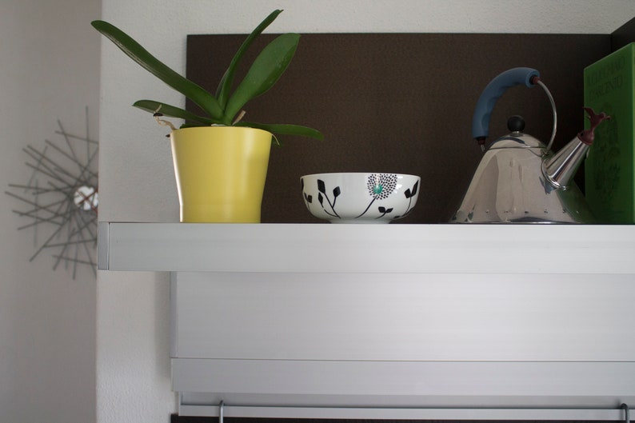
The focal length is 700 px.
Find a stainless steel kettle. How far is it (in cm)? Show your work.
Location: (524, 166)
Endpoints: (511, 69), (532, 222)
Apparent size = √((532 − 511)² + (222 − 69)²) = 154 px
True size ≈ 22.3 cm
Distance = focal length × true size / apparent size = 700 × 22.3 / 154 = 101.4 cm
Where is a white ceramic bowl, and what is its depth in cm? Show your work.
Location: (361, 197)
Endpoints: (303, 197), (418, 195)
Apparent size = √((418 − 303)² + (197 − 195)²) = 115 px
True size ≈ 16.0 cm
Distance = focal length × true size / apparent size = 700 × 16.0 / 115 = 97.4 cm
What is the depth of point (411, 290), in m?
1.16
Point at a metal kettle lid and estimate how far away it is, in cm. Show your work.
Location: (516, 137)
Endpoints: (492, 142), (544, 144)
Apparent size = √((544 − 492)² + (144 − 142)²) = 52 px
True size ≈ 7.8 cm
Distance = focal length × true size / apparent size = 700 × 7.8 / 52 = 105.0 cm
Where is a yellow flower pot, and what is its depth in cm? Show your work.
Location: (221, 173)
Endpoints: (218, 126), (222, 222)
Apparent size = √((222 − 218)² + (222 − 126)²) = 96 px
True size ≈ 13.5 cm
Distance = focal length × true size / apparent size = 700 × 13.5 / 96 = 98.4 cm
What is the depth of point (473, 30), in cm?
124.2
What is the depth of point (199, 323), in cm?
116.9
